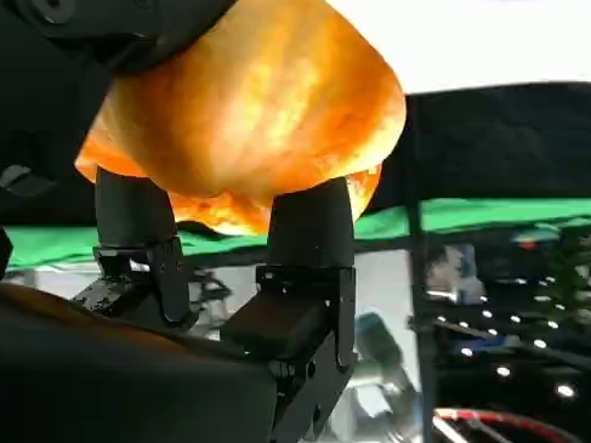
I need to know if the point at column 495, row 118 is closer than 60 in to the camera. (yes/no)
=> yes
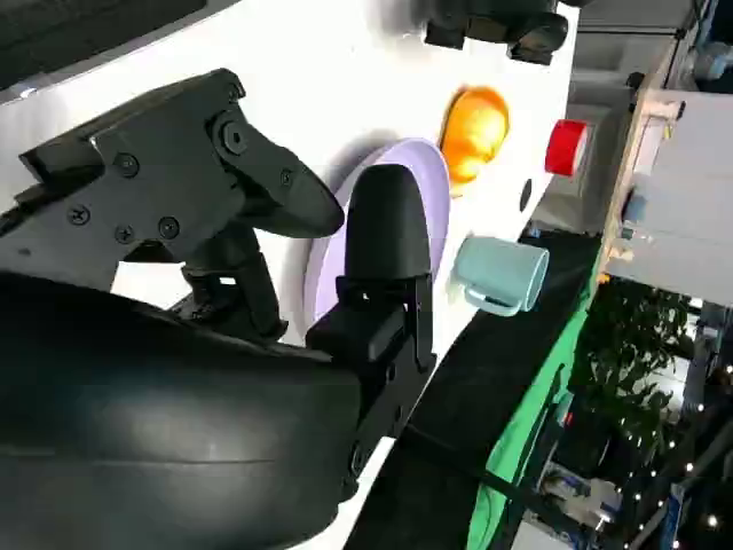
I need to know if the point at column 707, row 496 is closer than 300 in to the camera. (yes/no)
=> yes
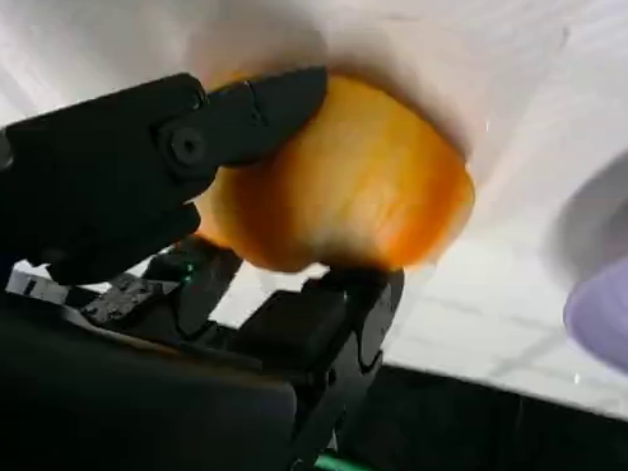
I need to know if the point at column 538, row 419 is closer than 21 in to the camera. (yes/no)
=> no
